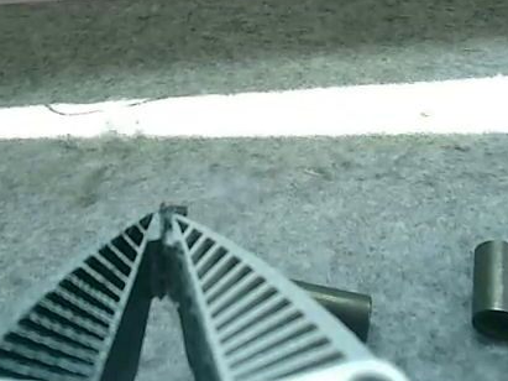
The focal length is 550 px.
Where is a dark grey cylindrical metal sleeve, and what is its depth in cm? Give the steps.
Position in the image: (498, 269)
Edge pixels: (499, 240), (499, 340)
Span in pixels = 340 - 240 = 100 px
Physical span ≈ 3.8 cm
Depth = focal length × physical span / span in pixels = 550 × 3.8 / 100 = 20.9 cm
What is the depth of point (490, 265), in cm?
21.6
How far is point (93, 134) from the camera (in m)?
0.320
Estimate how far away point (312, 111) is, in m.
0.318
